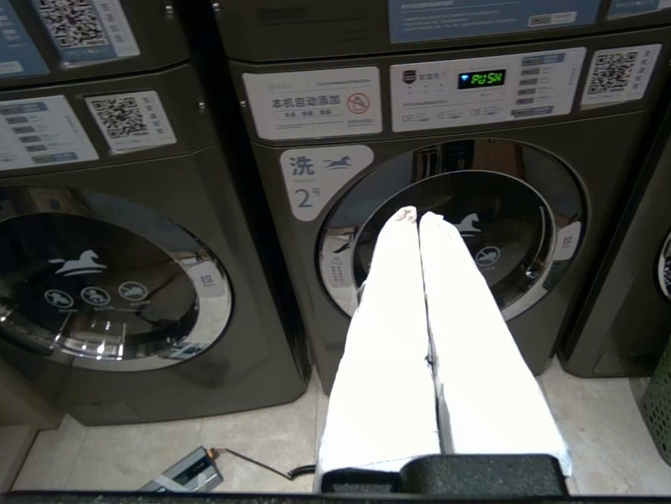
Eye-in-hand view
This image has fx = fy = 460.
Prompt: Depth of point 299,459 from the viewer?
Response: Estimated at 1.219 m.

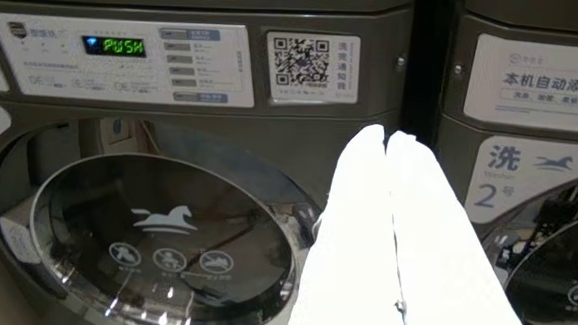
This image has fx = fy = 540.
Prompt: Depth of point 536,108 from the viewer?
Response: Estimated at 0.586 m.

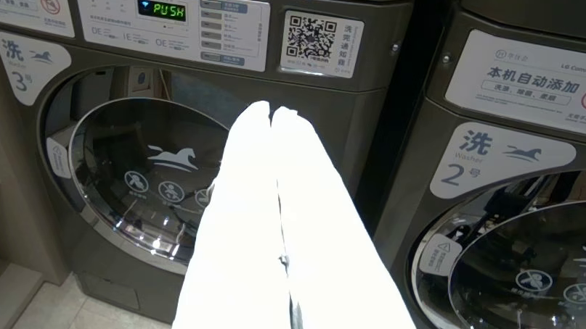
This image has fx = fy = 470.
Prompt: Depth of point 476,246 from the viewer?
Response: Estimated at 0.832 m.

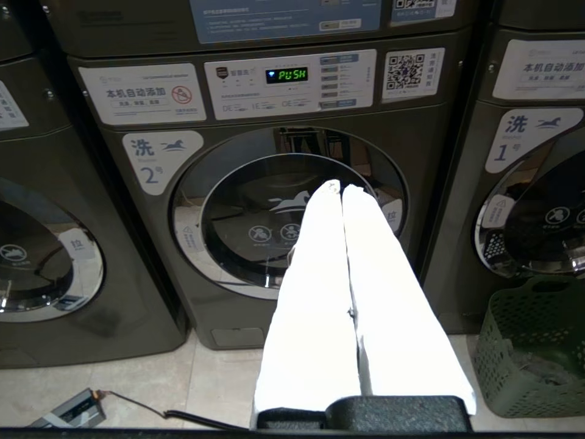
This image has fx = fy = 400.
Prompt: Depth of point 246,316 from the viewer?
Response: Estimated at 1.165 m.

